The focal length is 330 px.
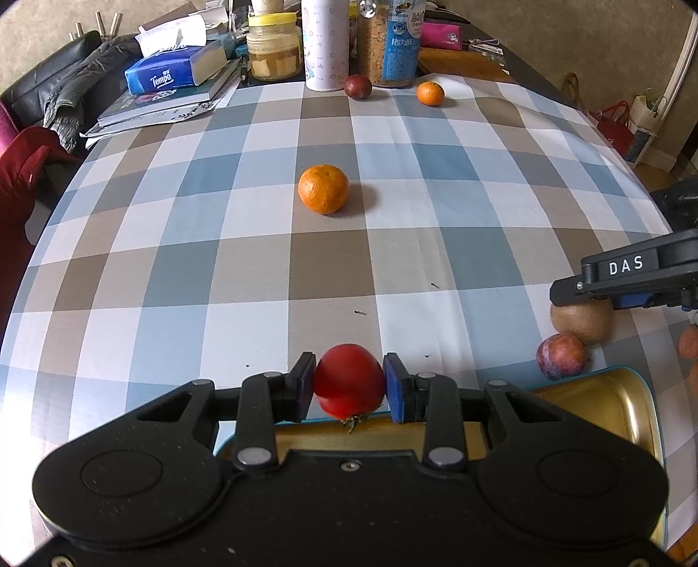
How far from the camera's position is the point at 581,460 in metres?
0.049

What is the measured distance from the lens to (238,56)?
0.497 metres

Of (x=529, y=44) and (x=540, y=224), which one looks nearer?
(x=540, y=224)

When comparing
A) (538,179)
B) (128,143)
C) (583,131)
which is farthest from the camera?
(583,131)

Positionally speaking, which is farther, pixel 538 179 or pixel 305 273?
pixel 538 179

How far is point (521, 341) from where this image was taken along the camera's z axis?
8.70 inches

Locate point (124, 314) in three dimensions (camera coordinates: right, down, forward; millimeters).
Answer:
(-193, 26, 226)

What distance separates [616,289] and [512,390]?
0.362 feet

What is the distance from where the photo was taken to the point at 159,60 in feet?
1.208

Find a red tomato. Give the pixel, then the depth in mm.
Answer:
[349,379], 136 mm

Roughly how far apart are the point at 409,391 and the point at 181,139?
41.7 cm

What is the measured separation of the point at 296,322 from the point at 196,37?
0.502 metres

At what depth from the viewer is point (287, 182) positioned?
30.3 cm

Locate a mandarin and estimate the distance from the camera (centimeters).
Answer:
[323, 188], 25.5 centimeters

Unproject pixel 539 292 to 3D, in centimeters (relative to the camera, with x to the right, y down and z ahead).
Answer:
(15.9, 0.7, 24.4)

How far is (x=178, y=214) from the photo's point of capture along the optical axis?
0.928ft

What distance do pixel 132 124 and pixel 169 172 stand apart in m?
0.197

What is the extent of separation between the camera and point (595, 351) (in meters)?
0.215

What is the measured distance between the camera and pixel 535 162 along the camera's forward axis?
1.119ft

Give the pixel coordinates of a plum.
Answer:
(560, 355)
